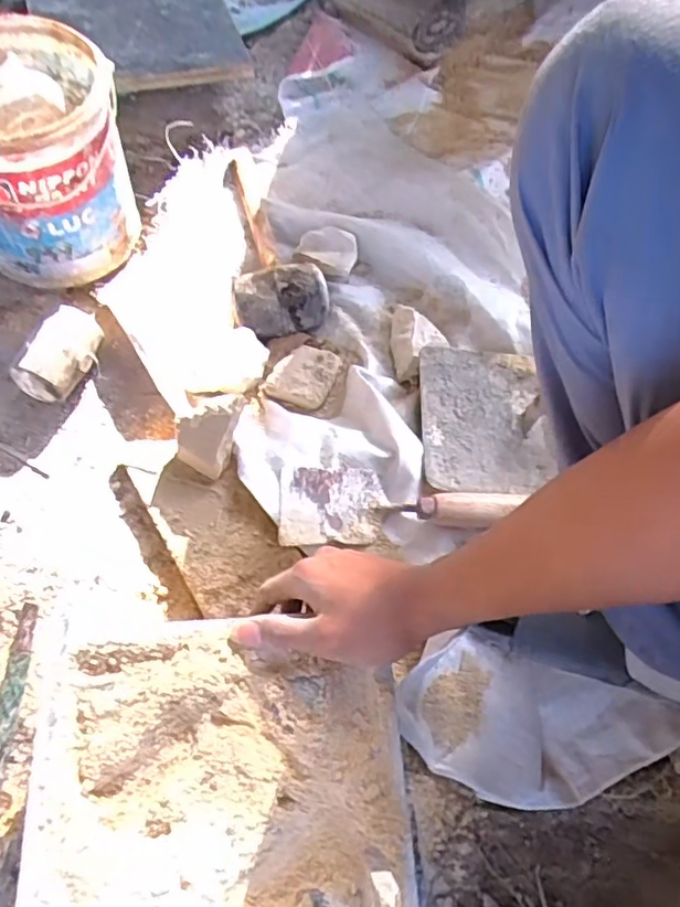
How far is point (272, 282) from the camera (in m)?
0.71
